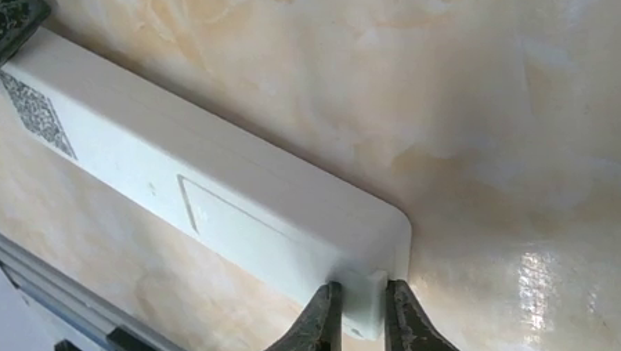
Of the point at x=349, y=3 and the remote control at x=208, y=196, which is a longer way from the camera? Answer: The remote control at x=208, y=196
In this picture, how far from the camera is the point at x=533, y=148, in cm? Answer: 11 cm
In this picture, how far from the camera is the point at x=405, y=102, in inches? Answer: 5 in
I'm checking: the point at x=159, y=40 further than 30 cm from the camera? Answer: No
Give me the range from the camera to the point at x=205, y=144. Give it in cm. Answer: 16 cm
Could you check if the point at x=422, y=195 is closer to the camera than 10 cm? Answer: No
